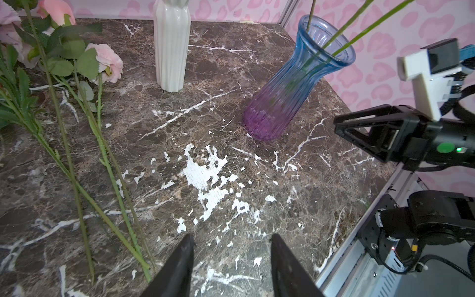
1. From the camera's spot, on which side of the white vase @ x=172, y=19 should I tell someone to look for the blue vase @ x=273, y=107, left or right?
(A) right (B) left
A
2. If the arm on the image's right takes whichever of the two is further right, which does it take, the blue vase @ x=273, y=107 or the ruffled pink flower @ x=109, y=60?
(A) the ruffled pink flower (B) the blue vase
B
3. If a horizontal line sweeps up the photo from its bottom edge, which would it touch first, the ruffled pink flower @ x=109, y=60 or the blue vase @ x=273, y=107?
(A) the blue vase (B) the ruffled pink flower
A
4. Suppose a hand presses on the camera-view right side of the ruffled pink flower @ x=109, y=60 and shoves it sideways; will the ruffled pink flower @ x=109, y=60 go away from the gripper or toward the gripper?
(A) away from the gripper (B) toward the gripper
A
